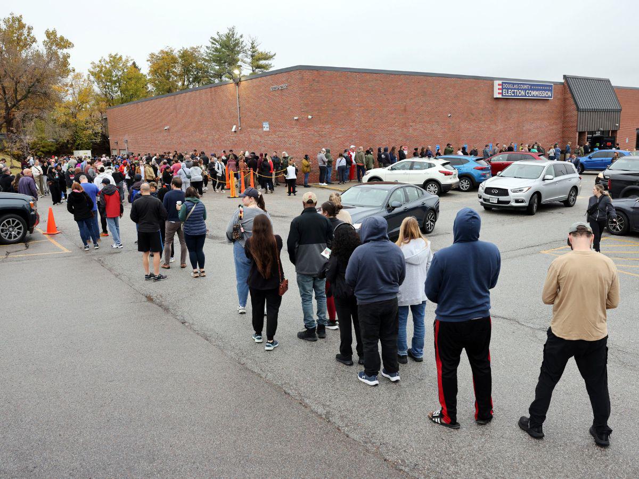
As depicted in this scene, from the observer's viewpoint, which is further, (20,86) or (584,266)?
(20,86)

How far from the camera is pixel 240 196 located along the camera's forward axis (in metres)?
22.5

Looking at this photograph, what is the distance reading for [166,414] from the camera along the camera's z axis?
4730mm

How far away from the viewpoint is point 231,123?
3108 centimetres

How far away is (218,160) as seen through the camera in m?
26.5

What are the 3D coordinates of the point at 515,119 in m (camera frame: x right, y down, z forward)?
(13.31, -8.17, 34.06)

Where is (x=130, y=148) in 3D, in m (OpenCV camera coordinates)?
(-17.34, -8.32, 45.88)

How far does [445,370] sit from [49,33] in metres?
60.9

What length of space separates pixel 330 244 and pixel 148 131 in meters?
39.3

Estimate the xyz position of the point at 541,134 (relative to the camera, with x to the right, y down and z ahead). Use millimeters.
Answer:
(15899, -7521, 35812)

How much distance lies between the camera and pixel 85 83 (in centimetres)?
5831

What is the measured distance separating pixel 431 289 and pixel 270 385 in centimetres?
209

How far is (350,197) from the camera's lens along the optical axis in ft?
41.1

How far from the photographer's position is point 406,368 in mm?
5598

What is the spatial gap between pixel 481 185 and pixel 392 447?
14.8 metres

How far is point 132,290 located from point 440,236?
26.1 feet

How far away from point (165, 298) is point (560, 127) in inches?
1420

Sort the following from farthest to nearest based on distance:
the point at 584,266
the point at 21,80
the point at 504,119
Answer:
the point at 21,80 → the point at 504,119 → the point at 584,266

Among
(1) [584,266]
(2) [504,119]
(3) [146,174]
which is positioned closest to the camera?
(1) [584,266]

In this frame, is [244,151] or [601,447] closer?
[601,447]

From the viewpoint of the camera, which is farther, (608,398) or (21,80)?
(21,80)

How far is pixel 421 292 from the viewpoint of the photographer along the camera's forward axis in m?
5.49

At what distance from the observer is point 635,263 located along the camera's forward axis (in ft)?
33.8
